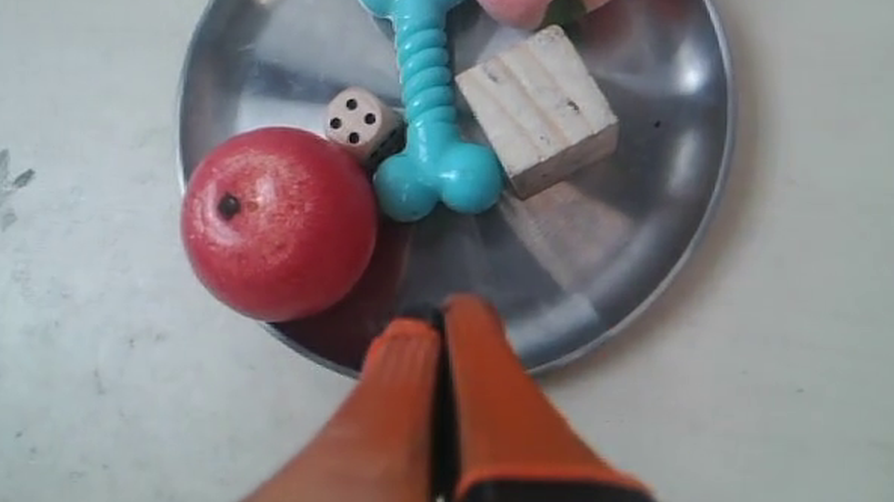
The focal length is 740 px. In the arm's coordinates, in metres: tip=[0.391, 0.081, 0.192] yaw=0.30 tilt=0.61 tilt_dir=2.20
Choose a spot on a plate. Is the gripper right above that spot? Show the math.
Plate: at (282, 24)
Going straight down, the gripper lands at: (541, 336)
Error right in the image ~ -0.132 m
Error up in the image ~ 0.155 m
Image right, in the arm's axes = (cos(yaw), sin(yaw)) = (cos(0.30), sin(0.30)) = (0.955, 0.296)
Image up, in the arm's axes = (-sin(yaw), cos(yaw)) = (-0.296, 0.955)
Move = error right * image right + error up * image up = -0.132 * (0.955, 0.296) + 0.155 * (-0.296, 0.955) = (-0.172, 0.109) m
Target = tip + move = (0.391, 0.081) + (-0.172, 0.109) = (0.219, 0.190) m
Distance to move = sqrt((-0.172)**2 + 0.109**2) = 0.204 m
Lined up (within 0.02 m)? 0.204 >= 0.02, so no
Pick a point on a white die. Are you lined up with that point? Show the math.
White die: at (359, 116)
Going straight down, the gripper lands at: (541, 336)
Error right in the image ~ -0.078 m
Error up in the image ~ 0.094 m
Image right, in the arm's axes = (cos(yaw), sin(yaw)) = (cos(0.30), sin(0.30)) = (0.955, 0.296)
Image up, in the arm's axes = (-sin(yaw), cos(yaw)) = (-0.296, 0.955)
Move = error right * image right + error up * image up = -0.078 * (0.955, 0.296) + 0.094 * (-0.296, 0.955) = (-0.102, 0.067) m
Target = tip + move = (0.391, 0.081) + (-0.102, 0.067) = (0.289, 0.148) m
Distance to move = sqrt((-0.102)**2 + 0.067**2) = 0.122 m
Lined up (within 0.02 m)? 0.122 >= 0.02, so no
